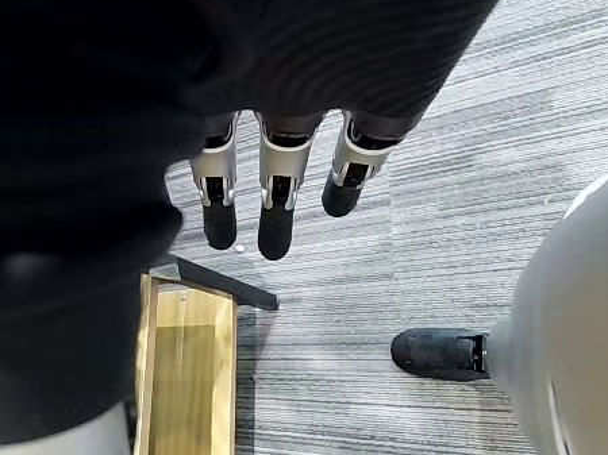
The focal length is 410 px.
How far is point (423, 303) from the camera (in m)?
0.547
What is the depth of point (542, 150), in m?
0.515
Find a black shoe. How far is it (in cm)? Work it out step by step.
Position in the image: (438, 353)
Edges: (439, 328), (439, 378)
Apparent size = 378 - 328 = 50 px
Real size ≈ 6.2 cm
Depth = focal length * real size / apparent size = 410 * 6.2 / 50 = 50.8 cm
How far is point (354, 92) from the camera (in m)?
0.070
